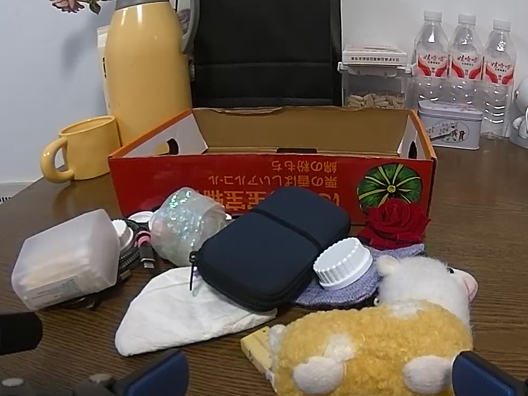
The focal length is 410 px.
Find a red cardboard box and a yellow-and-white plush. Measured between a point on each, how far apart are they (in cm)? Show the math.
Red cardboard box: pixel (383, 165), depth ≈ 34.6 cm
Yellow-and-white plush: pixel (383, 360), depth ≈ 17.7 cm
Difference across the image ≈ 12.9 cm
Depth difference = 34.6 − 17.7 = 16.9 cm
Straight-line distance = √(difference across the image² + depth difference²) = √(12.9² + 16.9²) = 21.3 cm
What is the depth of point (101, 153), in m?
0.524
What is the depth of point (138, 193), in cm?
38.8
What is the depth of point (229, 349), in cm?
24.6
